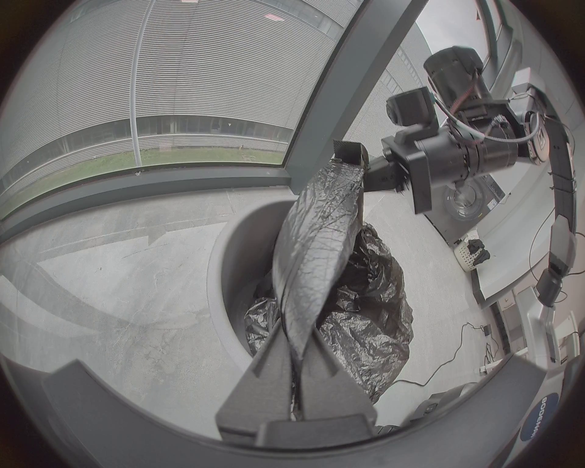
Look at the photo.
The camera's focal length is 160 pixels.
**Point (x=271, y=159) and point (x=304, y=140): which of them is farther from the lens? Return JSON.**
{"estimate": "point (x=271, y=159)"}

**Which is nearest the camera out of point (x=244, y=145) and point (x=177, y=271)? Return JSON.**
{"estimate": "point (x=177, y=271)"}

**What's the distance from my viewpoint to point (x=182, y=273) in inches? Return JSON.**
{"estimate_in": 11.9}

**how far away is point (x=182, y=273) from point (x=244, y=145)
In inches, please. Return JSON.**
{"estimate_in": 18.0}

